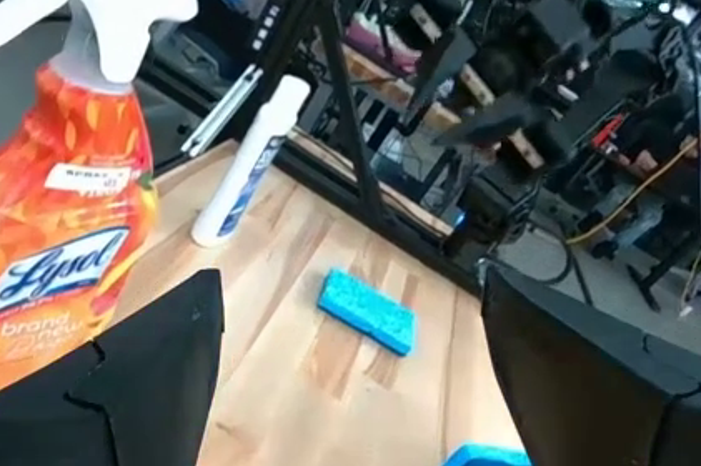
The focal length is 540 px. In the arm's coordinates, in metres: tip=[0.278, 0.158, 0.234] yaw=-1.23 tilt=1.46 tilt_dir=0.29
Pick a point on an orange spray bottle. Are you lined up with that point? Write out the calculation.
Orange spray bottle: pixel (34, 245)
Going straight down, the gripper lands: below the image
Error right in the image ~ -0.098 m
Error up in the image ~ 0.123 m
Image right, in the arm's axes = (cos(yaw), sin(yaw)) = (cos(-1.23), sin(-1.23)) = (0.334, -0.942)
Image up, in the arm's axes = (-sin(yaw), cos(yaw)) = (0.942, 0.334)
Move = error right * image right + error up * image up = -0.098 * (0.334, -0.942) + 0.123 * (0.942, 0.334) = (0.083, 0.133) m
Target = tip + move = (0.278, 0.158) + (0.083, 0.133) = (0.361, 0.291) m
Distance to move = sqrt(0.083**2 + 0.133**2) = 0.157 m
Lined up (within 0.02 m)? 0.157 >= 0.02, so no
